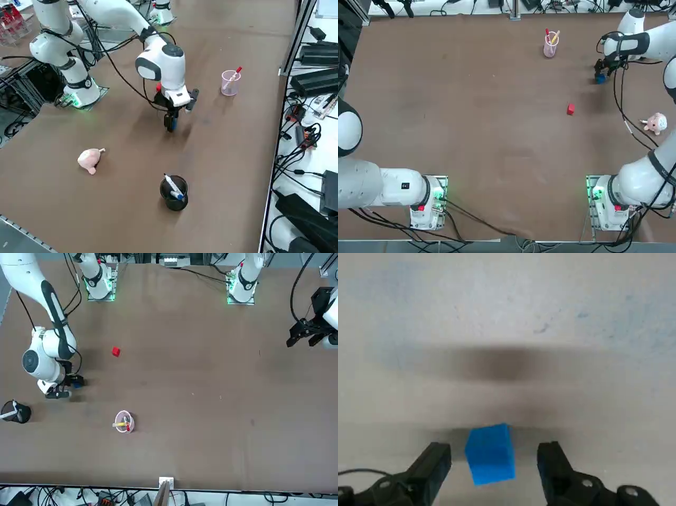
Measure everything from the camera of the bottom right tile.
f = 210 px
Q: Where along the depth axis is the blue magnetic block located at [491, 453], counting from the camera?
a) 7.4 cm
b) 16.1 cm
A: b)
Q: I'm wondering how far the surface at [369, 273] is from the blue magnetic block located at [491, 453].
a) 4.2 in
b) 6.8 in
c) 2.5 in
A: b)
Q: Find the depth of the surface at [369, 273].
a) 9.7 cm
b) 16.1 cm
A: b)
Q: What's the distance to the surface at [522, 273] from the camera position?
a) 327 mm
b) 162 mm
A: b)
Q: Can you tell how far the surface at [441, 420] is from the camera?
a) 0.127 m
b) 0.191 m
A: b)
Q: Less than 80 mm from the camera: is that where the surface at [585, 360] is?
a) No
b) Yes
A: a)
